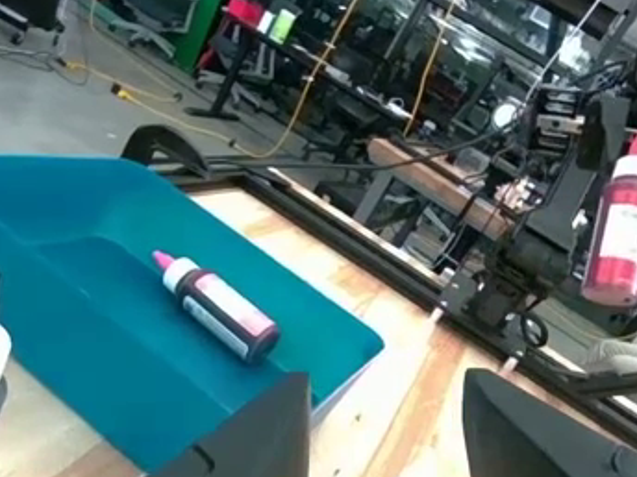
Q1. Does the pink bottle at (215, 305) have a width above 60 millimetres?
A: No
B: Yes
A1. A: No

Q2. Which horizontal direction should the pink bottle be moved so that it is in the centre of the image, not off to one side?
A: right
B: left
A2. A: right

